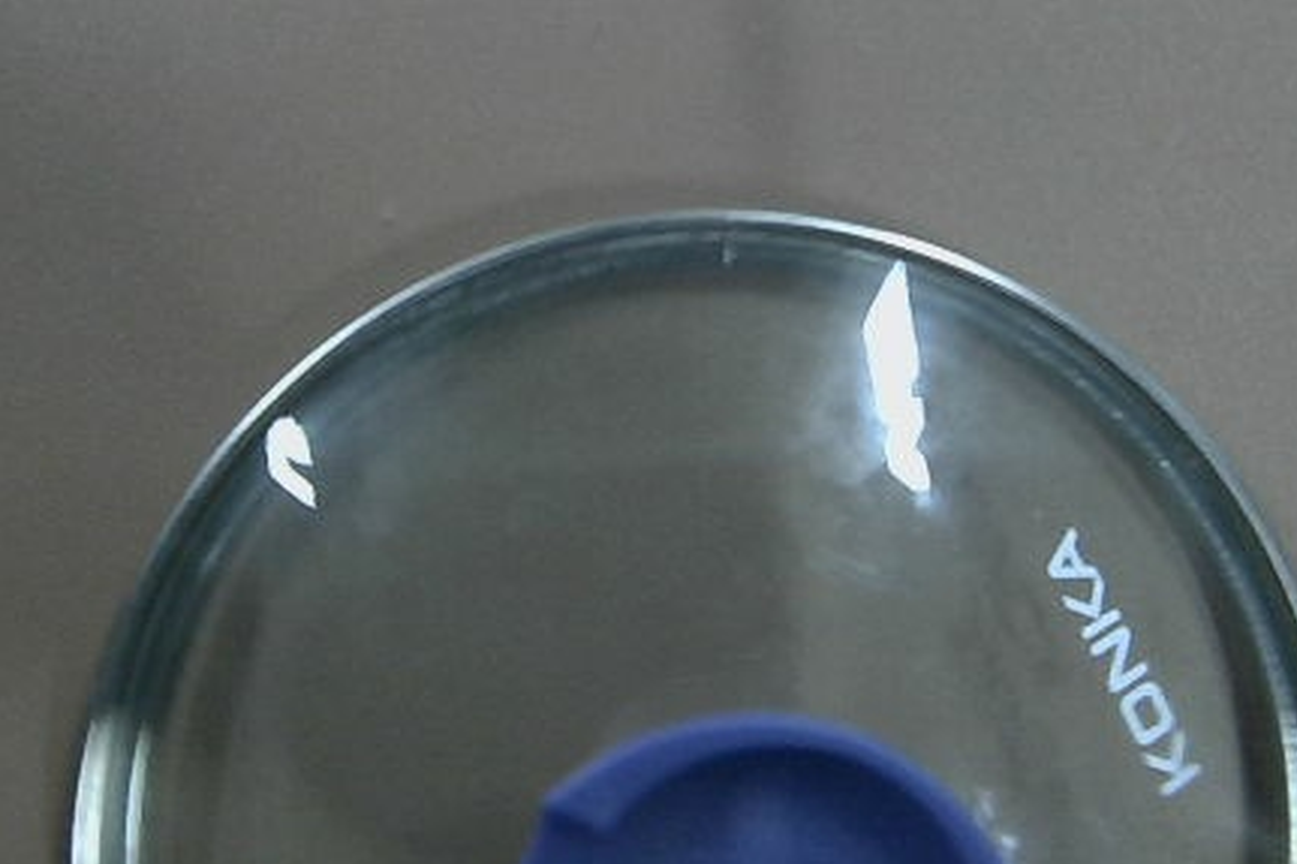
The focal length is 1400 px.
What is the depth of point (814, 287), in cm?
20.0
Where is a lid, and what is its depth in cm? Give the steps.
Position in the image: (648, 474)
Endpoints: (136, 599), (1292, 599)
Apparent size = 1292 - 136 = 1156 px
True size ~ 16.4 cm
Depth = focal length * true size / apparent size = 1400 * 16.4 / 1156 = 19.9 cm
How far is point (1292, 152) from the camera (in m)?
0.205
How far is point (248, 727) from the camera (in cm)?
19.6
